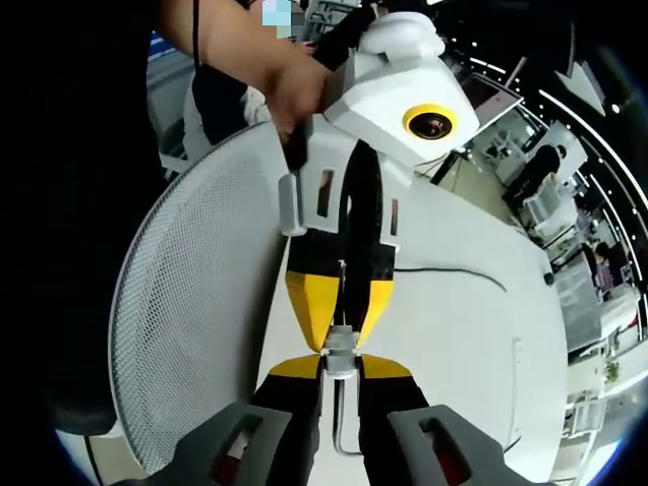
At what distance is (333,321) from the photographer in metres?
0.12

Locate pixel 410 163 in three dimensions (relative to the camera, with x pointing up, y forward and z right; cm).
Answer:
(5.4, 12.8, 5.7)

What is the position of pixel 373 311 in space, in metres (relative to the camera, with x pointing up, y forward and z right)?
(-0.042, 0.125, 0.030)

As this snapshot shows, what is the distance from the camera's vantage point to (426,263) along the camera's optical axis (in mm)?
393

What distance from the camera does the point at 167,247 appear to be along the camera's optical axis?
0.17 m

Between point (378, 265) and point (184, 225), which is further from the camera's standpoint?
point (184, 225)

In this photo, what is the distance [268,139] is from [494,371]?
2.034 ft

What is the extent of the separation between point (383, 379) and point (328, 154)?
11.0 centimetres

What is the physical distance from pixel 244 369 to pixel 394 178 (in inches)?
11.03

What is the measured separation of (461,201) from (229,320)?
67.4 centimetres

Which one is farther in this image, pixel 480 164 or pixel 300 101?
pixel 480 164

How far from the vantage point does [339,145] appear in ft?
0.35

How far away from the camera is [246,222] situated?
0.950 feet

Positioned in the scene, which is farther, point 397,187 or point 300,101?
point 397,187

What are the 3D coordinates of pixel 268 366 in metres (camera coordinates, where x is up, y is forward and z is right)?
(-0.158, 0.239, -0.074)

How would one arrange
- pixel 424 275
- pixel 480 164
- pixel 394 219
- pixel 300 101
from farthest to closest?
pixel 480 164 > pixel 424 275 > pixel 394 219 > pixel 300 101

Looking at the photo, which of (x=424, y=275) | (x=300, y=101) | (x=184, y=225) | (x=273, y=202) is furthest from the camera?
(x=424, y=275)

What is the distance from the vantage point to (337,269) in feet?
0.35

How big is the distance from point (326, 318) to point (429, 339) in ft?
0.97

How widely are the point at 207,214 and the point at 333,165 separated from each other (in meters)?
0.18

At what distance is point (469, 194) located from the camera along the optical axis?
82.61 inches

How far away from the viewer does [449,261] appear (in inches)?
16.26

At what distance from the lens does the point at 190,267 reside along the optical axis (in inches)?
7.93
